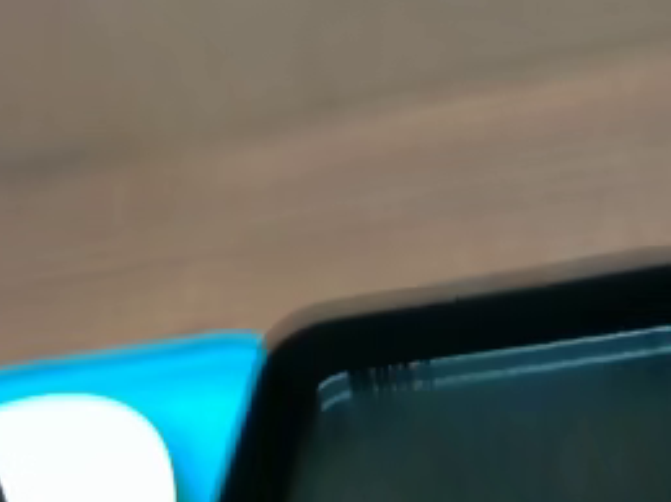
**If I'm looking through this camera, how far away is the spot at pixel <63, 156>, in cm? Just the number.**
72.3

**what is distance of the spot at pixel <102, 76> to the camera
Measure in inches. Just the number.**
26.2

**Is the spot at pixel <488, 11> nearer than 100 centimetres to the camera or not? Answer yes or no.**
Yes

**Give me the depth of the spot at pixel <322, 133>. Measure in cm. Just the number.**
62.4

